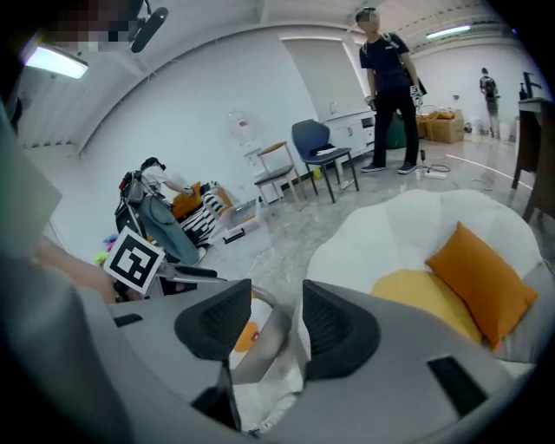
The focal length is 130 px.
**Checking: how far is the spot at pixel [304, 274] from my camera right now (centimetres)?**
About 68.2 cm

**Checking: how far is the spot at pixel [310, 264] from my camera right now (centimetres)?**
About 45.1 cm

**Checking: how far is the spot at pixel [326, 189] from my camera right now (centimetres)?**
About 146.6 cm

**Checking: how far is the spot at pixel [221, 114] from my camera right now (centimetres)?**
About 140.6 cm

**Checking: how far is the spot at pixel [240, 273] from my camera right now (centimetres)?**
About 87.1 cm

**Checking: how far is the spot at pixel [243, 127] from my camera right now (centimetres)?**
About 137.5 cm

